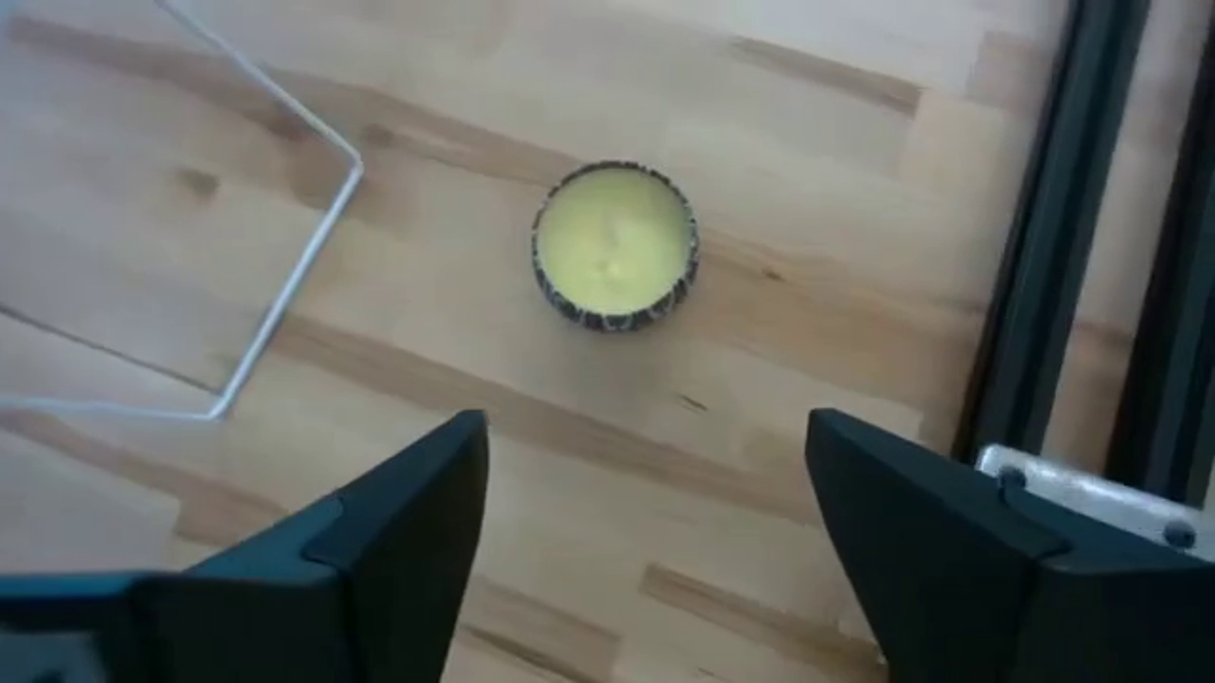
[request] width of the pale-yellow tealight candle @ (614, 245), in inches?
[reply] ~2.3 inches.
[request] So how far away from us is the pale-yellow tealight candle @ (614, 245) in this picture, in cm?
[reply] ~22.4 centimetres.
